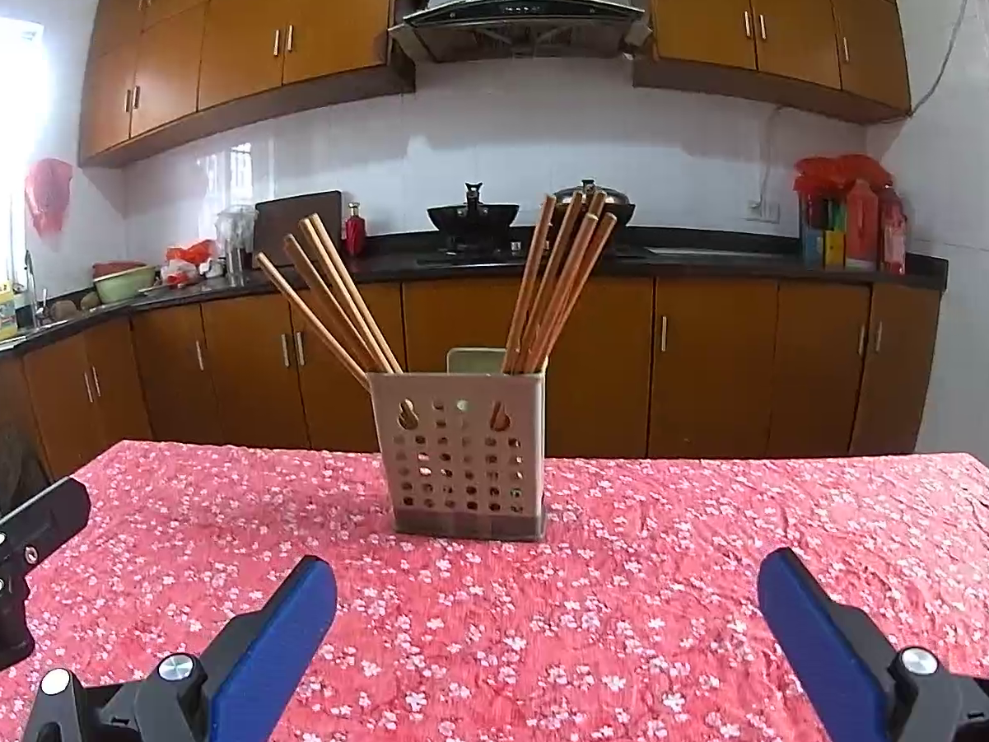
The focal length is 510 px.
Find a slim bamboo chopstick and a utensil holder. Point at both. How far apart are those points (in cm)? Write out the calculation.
Slim bamboo chopstick: at (529, 278), depth ≈ 30.5 cm
Utensil holder: at (459, 438), depth ≈ 37.0 cm
Gap in the image plane ≈ 11.4 cm
Depth gap = 37.0 - 30.5 = 6.5 cm
Total distance = √(gap in the image plane² + depth gap²) = √(11.4² + 6.5²) = 13.1 cm
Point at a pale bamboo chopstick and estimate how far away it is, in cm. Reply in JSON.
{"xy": [354, 371], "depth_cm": 36.8}
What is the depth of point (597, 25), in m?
1.335
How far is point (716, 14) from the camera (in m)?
1.292
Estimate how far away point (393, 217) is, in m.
1.863
